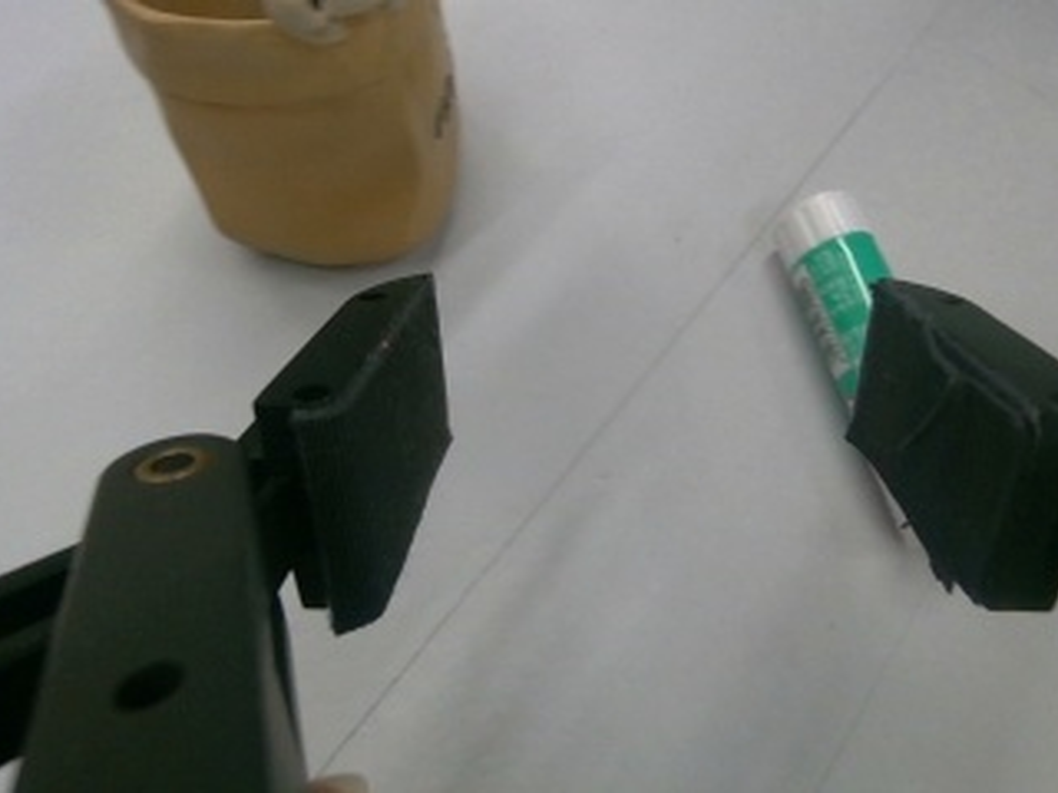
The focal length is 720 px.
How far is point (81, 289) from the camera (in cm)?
19.4
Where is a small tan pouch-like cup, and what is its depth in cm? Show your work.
Pixel: (315, 123)
Opposite edges: (173, 132), (457, 132)
Apparent size = 457 - 173 = 284 px
True size ≈ 6.7 cm
Depth = focal length × true size / apparent size = 720 × 6.7 / 284 = 17.0 cm
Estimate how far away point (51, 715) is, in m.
0.050
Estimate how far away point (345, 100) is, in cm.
15.3
